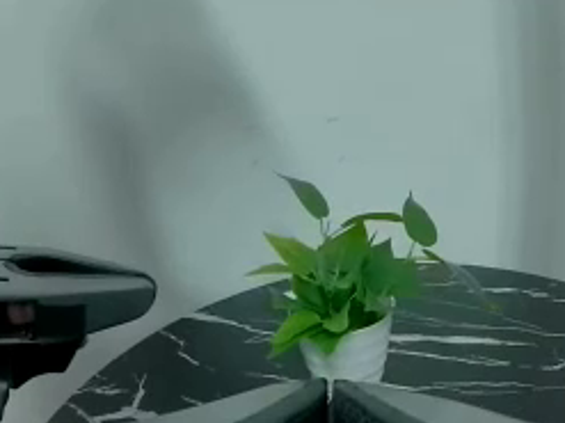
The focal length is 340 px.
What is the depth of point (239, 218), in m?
0.59
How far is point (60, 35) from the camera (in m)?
0.40
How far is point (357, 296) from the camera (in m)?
0.30
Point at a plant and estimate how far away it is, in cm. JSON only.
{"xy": [346, 282], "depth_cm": 31.3}
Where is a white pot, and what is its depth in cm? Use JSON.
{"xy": [362, 353], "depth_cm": 31.4}
